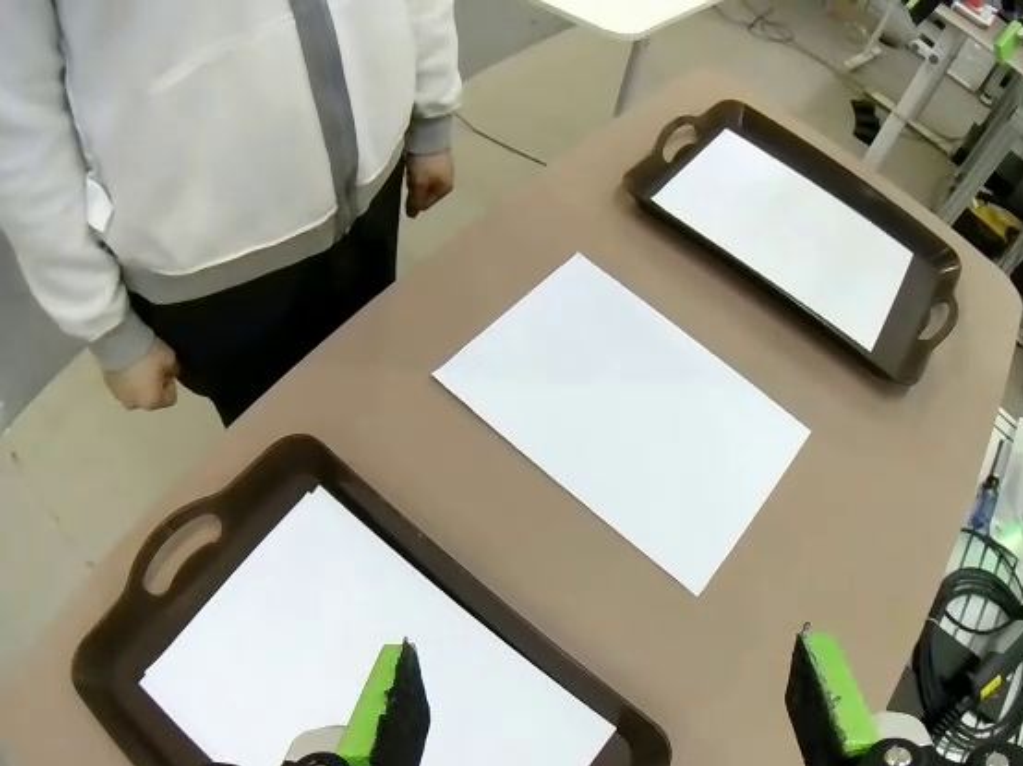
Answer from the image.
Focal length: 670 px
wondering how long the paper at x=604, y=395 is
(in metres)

0.293

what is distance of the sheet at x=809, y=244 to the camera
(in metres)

0.739

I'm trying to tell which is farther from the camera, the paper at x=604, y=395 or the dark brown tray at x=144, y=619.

paper

